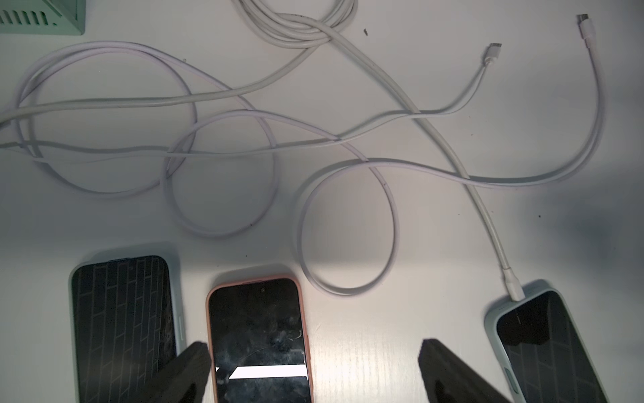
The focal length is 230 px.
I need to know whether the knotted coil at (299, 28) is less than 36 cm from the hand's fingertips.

Yes.

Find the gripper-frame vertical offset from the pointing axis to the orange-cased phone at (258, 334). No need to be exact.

Down: 7 cm.

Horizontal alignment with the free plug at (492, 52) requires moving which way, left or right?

Right.

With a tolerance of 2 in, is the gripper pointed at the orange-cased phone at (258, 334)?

No.

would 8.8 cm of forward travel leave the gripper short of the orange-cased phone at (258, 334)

No.

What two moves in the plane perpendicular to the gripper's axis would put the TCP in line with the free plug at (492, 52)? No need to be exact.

Right: 17 cm / up: 12 cm.

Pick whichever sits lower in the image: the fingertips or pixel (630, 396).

Pixel (630, 396).

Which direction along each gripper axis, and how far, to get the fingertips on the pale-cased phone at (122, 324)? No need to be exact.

Left: 14 cm / down: 6 cm / forward: 5 cm.

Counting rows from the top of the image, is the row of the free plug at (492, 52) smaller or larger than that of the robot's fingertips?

Smaller.

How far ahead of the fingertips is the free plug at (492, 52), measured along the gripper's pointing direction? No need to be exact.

Roughly 20 cm.

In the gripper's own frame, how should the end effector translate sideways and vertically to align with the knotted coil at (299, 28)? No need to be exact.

Left: 2 cm / up: 13 cm.

